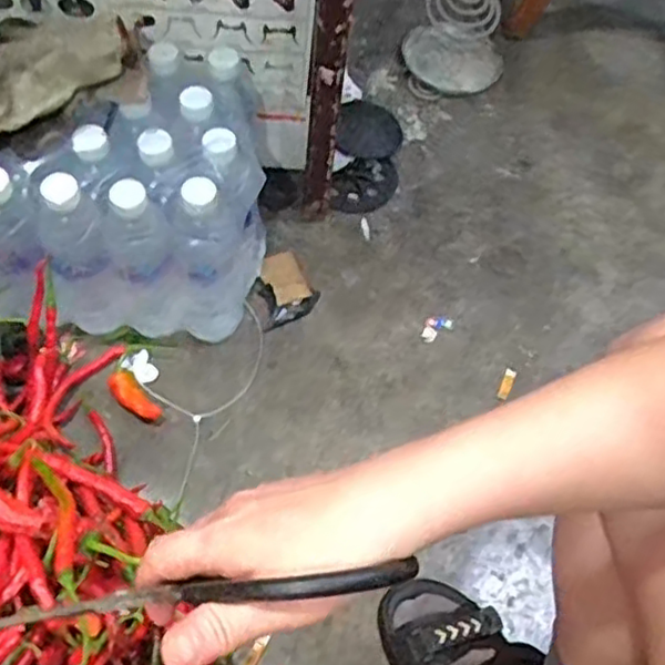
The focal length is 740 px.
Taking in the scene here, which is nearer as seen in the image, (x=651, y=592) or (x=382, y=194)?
(x=651, y=592)

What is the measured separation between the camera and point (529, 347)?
867mm

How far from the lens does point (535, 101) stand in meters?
1.047

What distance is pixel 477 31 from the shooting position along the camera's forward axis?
1032 mm

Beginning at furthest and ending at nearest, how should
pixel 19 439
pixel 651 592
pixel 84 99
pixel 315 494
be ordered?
pixel 84 99 → pixel 19 439 → pixel 651 592 → pixel 315 494

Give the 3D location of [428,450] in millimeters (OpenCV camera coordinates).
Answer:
(42, 52, 326)

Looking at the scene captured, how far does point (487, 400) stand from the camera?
0.835m

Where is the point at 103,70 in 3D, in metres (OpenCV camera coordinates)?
(-0.203, -0.232, 0.658)

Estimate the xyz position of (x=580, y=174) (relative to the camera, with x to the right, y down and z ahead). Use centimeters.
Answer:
(32.8, -20.9, 101.0)

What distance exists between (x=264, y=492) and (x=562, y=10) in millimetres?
1098

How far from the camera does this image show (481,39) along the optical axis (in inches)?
40.95

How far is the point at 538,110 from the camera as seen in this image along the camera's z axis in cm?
103.7

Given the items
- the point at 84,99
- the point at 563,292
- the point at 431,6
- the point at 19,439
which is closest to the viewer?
the point at 19,439

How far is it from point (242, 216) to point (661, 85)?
29.07 inches

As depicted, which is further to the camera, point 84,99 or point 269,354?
point 269,354

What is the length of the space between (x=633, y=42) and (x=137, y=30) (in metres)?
0.776

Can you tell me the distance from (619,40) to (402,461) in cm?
104.4

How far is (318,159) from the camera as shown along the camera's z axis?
82.3 cm

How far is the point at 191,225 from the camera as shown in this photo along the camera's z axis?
67.2cm

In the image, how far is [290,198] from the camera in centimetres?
92.2

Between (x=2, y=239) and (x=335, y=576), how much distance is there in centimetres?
54.4

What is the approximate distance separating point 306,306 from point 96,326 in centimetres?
23.5

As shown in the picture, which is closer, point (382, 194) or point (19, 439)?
point (19, 439)
